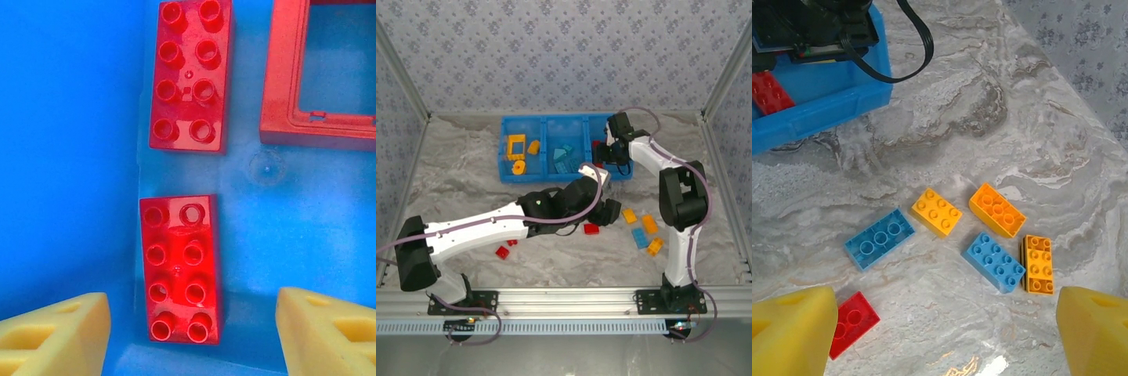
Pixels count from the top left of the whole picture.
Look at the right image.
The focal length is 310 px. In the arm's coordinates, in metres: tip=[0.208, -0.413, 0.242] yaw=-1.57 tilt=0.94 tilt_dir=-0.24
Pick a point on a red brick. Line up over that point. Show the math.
Red brick: pixel (853, 322)
Where the gripper would land: (873, 326)
Offset right in the image ≈ -0.017 m
Offset up in the image ≈ 0.002 m
Image right, in the arm's axes = (cos(yaw), sin(yaw)) = (cos(-1.57), sin(-1.57)) = (0.001, -1.000)
Image up, in the arm's axes = (-sin(yaw), cos(yaw)) = (1.000, 0.001)
Move = offset right * image right + offset up * image up = -0.017 * (0.001, -1.000) + 0.002 * (1.000, 0.001) = (0.002, 0.017) m
Goal = tip + move = (0.208, -0.413) + (0.002, 0.017) = (0.210, -0.396) m
Distance to move = sqrt(0.002^2 + 0.017^2) = 0.017 m
Lined up before the move (within 0.02 m)? 0.017 < 0.02, so yes
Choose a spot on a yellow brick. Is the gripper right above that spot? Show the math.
Yellow brick: pixel (937, 212)
Where the gripper would land: (873, 326)
Offset right in the image ≈ 0.055 m
Offset up in the image ≈ 0.110 m
Image right, in the arm's axes = (cos(yaw), sin(yaw)) = (cos(-1.57), sin(-1.57)) = (0.001, -1.000)
Image up, in the arm's axes = (-sin(yaw), cos(yaw)) = (1.000, 0.001)
Move = offset right * image right + offset up * image up = 0.055 * (0.001, -1.000) + 0.110 * (1.000, 0.001) = (0.110, -0.055) m
Goal = tip + move = (0.208, -0.413) + (0.110, -0.055) = (0.318, -0.468) m
Distance to move = sqrt(0.110^2 + (-0.055)^2) = 0.123 m
Lined up (within 0.02 m)? 0.123 >= 0.02, so no
